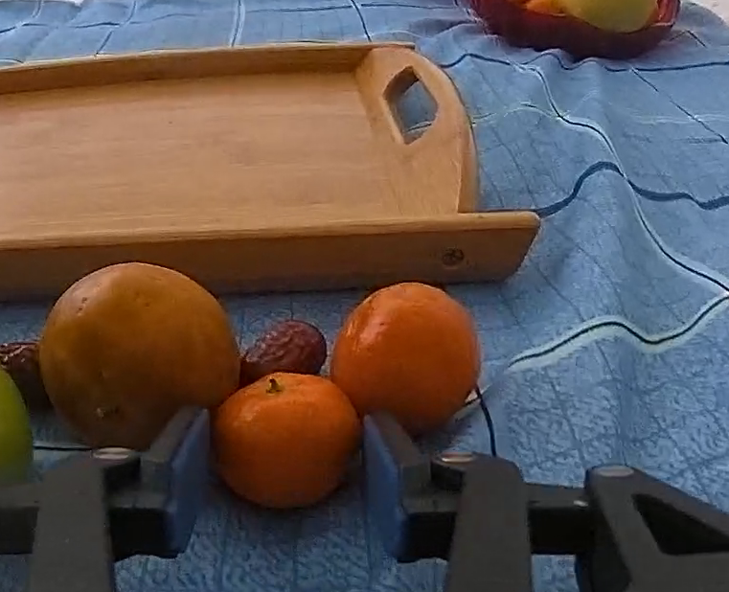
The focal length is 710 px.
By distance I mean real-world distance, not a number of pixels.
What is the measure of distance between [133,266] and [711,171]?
306 mm

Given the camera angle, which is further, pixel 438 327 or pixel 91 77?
pixel 91 77

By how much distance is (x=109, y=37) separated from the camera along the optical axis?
559 millimetres

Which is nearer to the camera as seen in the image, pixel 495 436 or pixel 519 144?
pixel 495 436

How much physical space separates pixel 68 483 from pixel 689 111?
449mm

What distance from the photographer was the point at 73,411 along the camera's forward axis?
0.168 m

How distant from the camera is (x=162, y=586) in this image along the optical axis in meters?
0.148

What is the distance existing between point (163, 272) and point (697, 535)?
0.476ft

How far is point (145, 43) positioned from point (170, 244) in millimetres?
376

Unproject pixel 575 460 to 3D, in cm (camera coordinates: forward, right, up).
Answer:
(17.2, 5.4, -4.1)

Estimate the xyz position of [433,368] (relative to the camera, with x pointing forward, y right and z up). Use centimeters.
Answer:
(17.7, 1.7, -1.8)

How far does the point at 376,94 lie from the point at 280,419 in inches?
10.83

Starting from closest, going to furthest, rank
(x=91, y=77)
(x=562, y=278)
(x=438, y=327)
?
(x=438, y=327) < (x=562, y=278) < (x=91, y=77)

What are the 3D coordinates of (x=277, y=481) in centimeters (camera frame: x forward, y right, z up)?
(15.9, -1.9, -4.2)

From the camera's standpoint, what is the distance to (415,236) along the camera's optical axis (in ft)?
0.803

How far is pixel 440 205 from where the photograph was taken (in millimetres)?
266

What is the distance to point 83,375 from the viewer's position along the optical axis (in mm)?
163

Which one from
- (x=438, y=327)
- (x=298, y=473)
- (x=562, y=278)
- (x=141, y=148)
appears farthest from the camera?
(x=141, y=148)

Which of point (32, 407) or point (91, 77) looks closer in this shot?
point (32, 407)

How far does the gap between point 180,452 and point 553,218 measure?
218mm

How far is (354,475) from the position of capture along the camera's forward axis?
0.174 metres

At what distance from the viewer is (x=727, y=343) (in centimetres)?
20.2

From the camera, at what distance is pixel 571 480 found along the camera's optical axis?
0.167 metres
